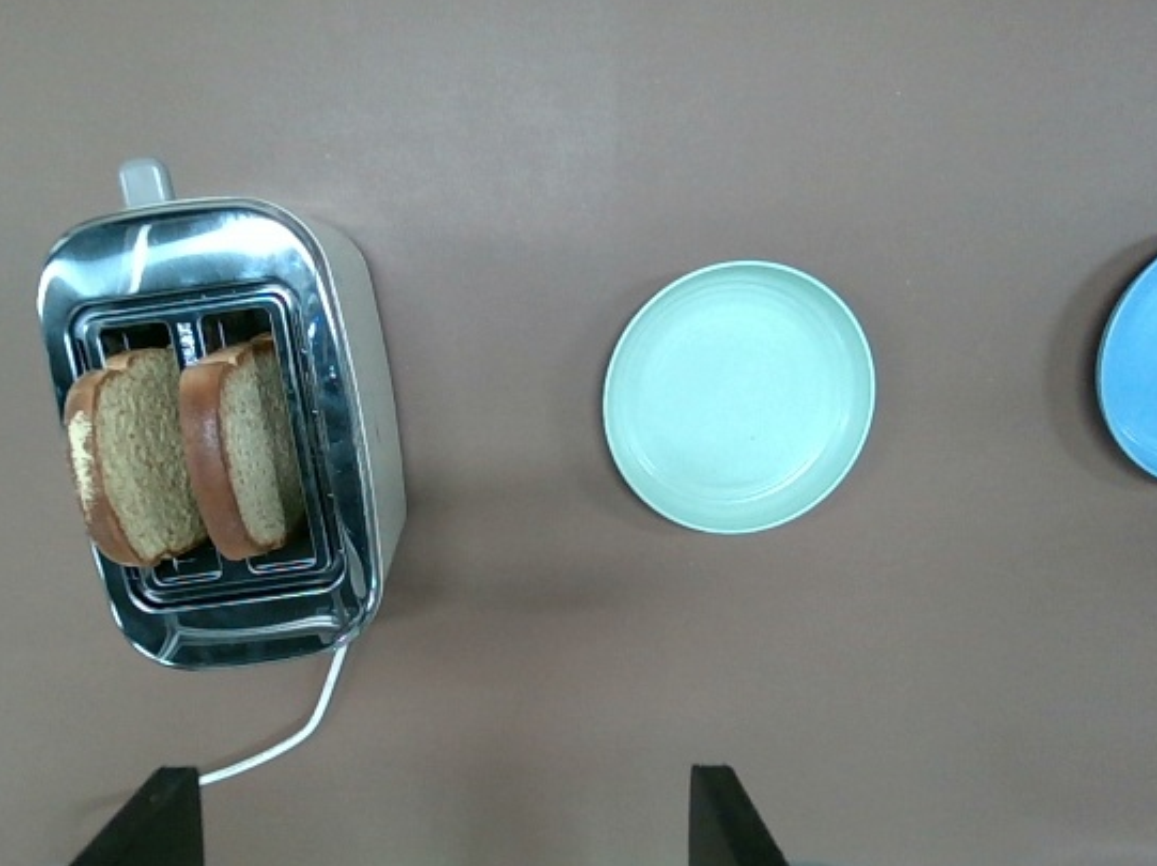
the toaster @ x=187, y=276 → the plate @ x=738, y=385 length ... 39.0 cm
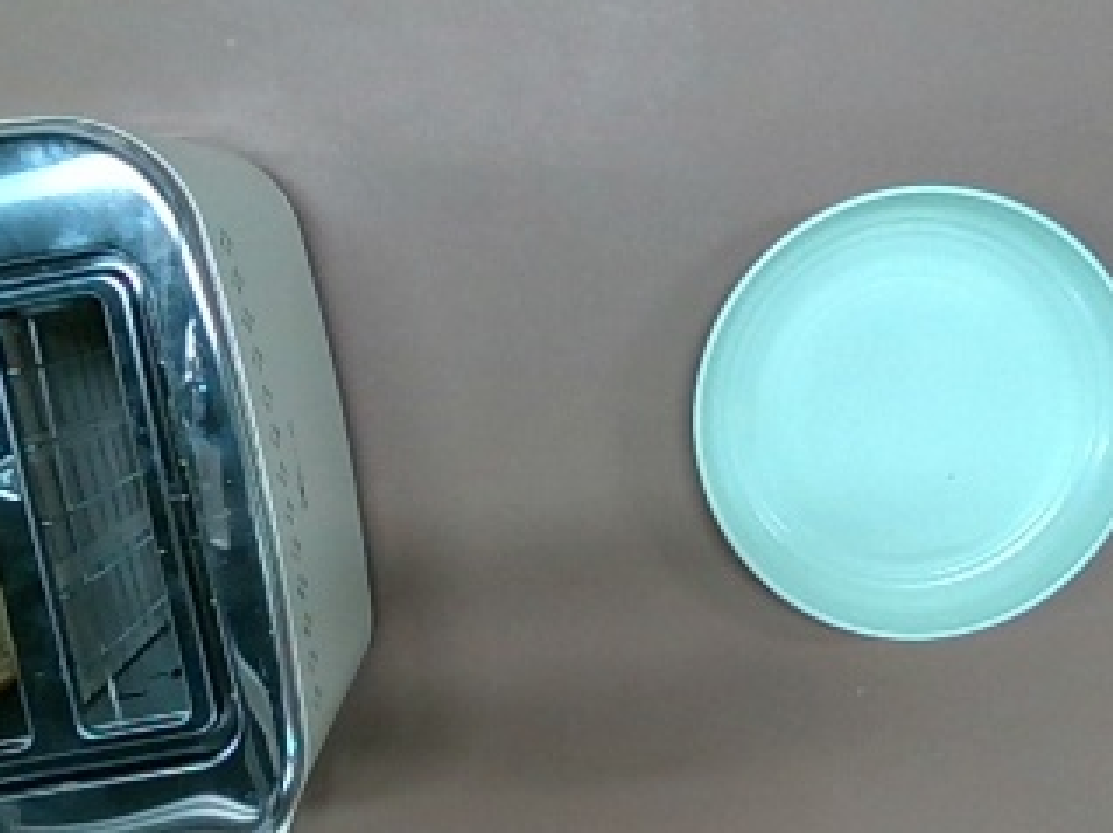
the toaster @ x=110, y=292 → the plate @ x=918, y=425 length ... 35.3 cm
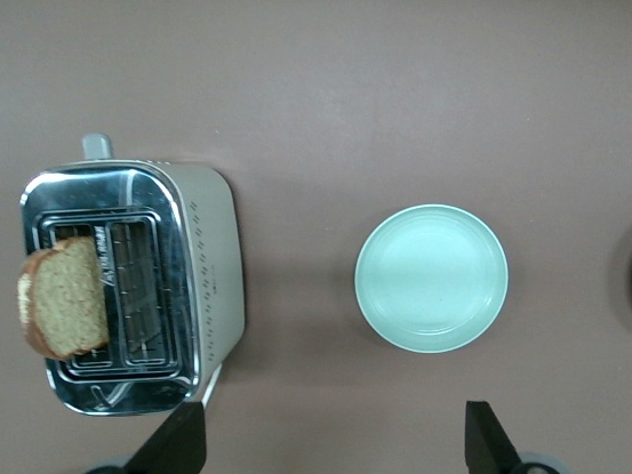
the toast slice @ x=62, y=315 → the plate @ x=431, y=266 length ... 41.2 cm
